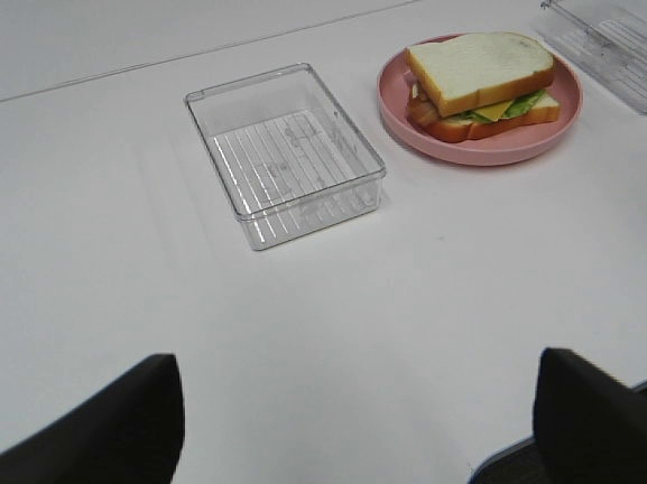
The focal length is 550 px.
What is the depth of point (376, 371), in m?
0.398
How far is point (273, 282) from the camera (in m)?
0.453
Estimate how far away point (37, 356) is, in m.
0.414
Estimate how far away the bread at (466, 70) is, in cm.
57.1
